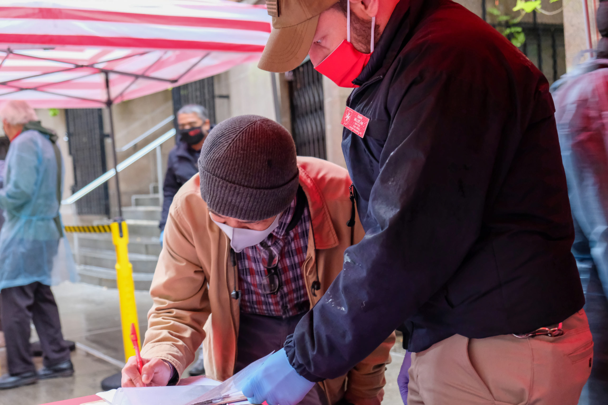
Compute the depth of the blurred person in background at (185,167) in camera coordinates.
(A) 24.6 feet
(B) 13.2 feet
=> (B) 13.2 feet
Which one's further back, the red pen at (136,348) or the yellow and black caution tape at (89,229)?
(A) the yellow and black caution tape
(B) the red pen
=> (A) the yellow and black caution tape
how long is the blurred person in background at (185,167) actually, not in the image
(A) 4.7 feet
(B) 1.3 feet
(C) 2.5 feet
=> (A) 4.7 feet
